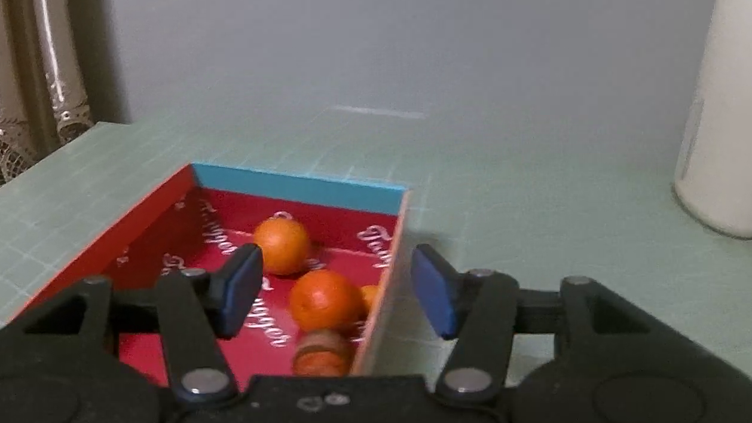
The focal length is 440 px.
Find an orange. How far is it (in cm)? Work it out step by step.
Location: (324, 299)
Opposite edges: (289, 301), (362, 298)
Span in pixels = sqrt((362 - 289)^2 + (301 - 298)^2) = 73 px
Actual span ≈ 4.0 cm
Distance from the camera = focal length * actual span / span in pixels = 440 * 4.0 / 73 = 24.1 cm
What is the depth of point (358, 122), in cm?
49.7
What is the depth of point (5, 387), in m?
0.04
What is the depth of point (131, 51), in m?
0.57
